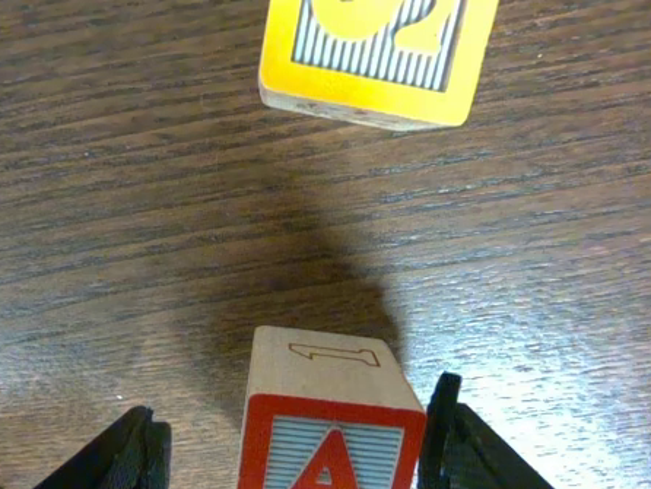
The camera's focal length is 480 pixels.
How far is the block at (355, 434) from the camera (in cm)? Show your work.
Real size ~ 3.0 cm
Edges: (242, 424), (421, 441)
Size in the image = sqrt((421 - 242)**2 + (441 - 424)**2) = 180 px
Distance = focal length * real size / size in the image = 480 * 3.0 / 180 = 8.0 cm
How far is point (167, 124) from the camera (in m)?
0.10
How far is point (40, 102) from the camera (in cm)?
9.4
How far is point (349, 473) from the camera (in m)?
0.08
